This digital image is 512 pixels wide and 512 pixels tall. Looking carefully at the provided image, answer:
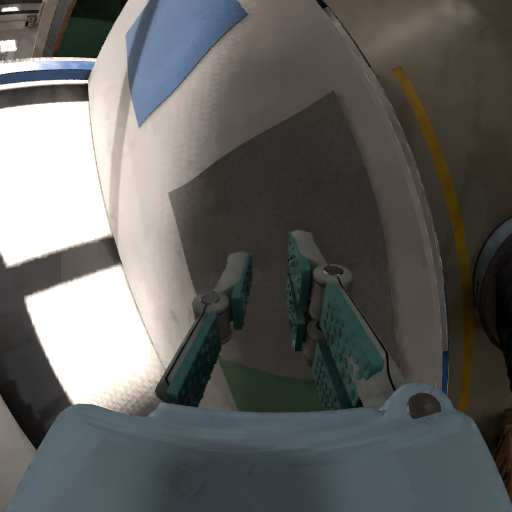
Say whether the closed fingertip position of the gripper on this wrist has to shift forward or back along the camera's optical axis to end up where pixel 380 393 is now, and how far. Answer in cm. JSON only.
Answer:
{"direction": "back", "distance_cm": 8.5}

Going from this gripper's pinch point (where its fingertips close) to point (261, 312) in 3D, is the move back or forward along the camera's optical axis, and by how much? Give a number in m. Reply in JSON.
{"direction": "forward", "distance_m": 0.084}

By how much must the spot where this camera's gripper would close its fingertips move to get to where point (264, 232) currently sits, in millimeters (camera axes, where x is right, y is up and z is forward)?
(-1, 31, 58)

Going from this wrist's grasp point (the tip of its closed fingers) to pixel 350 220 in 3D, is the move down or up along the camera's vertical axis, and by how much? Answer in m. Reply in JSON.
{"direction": "up", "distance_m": 0.035}

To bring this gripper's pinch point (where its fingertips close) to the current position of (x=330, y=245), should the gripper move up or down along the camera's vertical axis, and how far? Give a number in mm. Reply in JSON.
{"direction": "up", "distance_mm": 20}

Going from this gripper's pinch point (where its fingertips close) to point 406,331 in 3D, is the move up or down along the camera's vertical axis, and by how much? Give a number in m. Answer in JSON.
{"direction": "down", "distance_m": 0.036}

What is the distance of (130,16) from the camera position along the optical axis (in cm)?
23.0

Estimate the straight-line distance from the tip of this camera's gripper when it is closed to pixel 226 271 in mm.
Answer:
24

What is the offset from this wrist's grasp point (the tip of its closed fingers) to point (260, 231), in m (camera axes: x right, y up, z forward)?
(-0.004, 0.032, 0.060)

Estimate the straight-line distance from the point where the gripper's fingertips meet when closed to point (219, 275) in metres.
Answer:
0.11

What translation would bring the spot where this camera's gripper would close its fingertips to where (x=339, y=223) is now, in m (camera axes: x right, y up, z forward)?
(0.045, 0.033, 0.018)

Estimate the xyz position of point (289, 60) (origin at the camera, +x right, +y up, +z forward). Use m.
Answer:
(0.023, 0.134, 0.133)

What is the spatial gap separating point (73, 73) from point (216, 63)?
46.6 cm

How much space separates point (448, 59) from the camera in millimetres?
548

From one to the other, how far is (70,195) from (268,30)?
439 mm

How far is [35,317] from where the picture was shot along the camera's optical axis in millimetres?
293

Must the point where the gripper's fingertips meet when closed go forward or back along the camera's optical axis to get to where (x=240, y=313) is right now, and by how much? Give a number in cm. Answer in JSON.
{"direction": "back", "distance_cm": 2.7}

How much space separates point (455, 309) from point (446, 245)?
0.29 m

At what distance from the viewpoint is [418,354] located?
0.13m

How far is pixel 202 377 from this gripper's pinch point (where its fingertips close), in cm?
6.8
